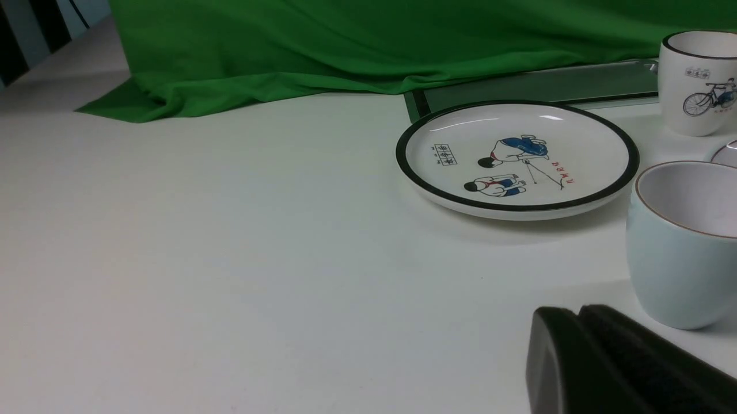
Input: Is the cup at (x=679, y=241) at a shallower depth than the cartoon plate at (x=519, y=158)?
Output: Yes
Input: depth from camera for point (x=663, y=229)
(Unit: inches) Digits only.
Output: 10.0
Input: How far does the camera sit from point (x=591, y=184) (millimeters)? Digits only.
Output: 396
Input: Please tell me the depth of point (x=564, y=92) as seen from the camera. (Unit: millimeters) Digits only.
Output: 559
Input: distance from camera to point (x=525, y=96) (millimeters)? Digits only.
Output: 558
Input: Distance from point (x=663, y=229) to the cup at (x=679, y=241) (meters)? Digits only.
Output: 0.009
